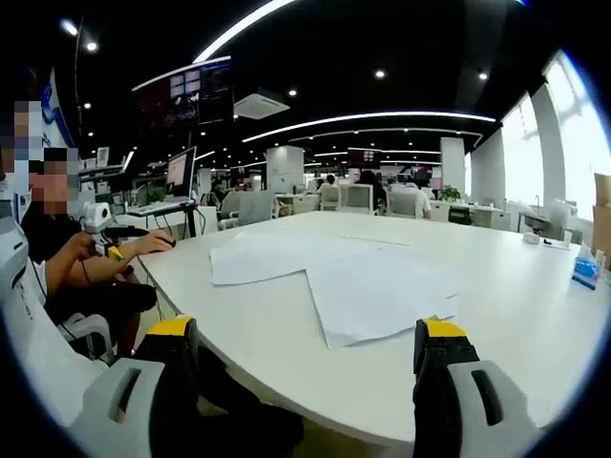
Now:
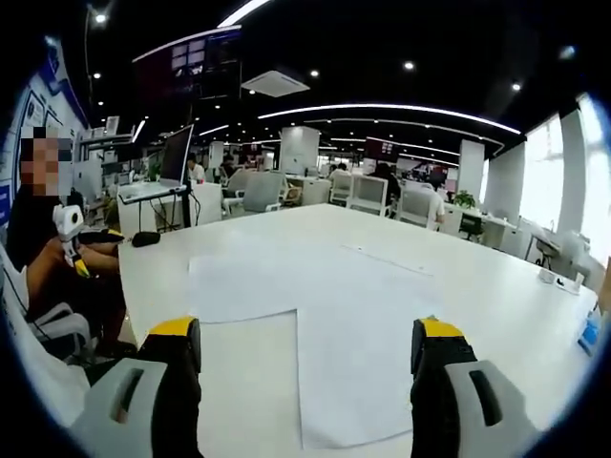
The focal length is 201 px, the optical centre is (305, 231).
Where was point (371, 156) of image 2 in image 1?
[355, 166]
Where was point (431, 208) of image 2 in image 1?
[418, 205]
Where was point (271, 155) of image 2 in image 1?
[258, 177]
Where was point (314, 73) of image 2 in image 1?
[292, 93]
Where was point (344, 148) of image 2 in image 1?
[328, 162]
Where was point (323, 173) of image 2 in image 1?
[310, 189]
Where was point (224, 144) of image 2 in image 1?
[211, 171]
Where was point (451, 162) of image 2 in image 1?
[433, 162]
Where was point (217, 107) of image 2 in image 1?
[202, 134]
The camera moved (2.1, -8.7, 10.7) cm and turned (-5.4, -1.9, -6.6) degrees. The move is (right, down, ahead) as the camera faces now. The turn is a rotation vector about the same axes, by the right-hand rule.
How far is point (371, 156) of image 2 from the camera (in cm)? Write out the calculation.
Same point in image 1: (355, 166)
Lens distortion: too large to triangulate
Depth by eye: about 290.4 cm
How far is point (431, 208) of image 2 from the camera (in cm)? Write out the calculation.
Same point in image 1: (418, 205)
Lens distortion: too large to triangulate
Depth by eye: about 204.1 cm
